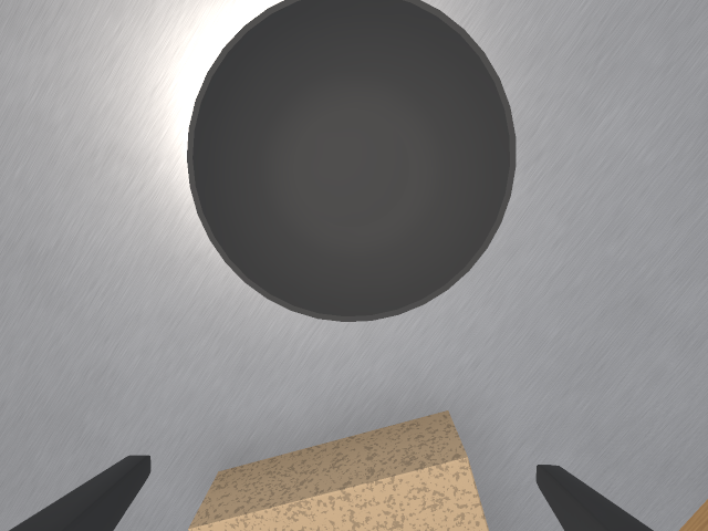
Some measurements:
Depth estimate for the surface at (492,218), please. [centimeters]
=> It's 22.6 centimeters away.
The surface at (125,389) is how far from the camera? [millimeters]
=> The depth is 290 millimeters.
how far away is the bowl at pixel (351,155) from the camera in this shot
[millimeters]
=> 263 millimeters.
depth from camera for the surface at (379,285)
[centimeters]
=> The depth is 24.9 centimeters.
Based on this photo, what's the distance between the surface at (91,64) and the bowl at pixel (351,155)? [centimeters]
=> Around 16.5 centimeters.
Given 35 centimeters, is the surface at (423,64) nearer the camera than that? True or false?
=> True
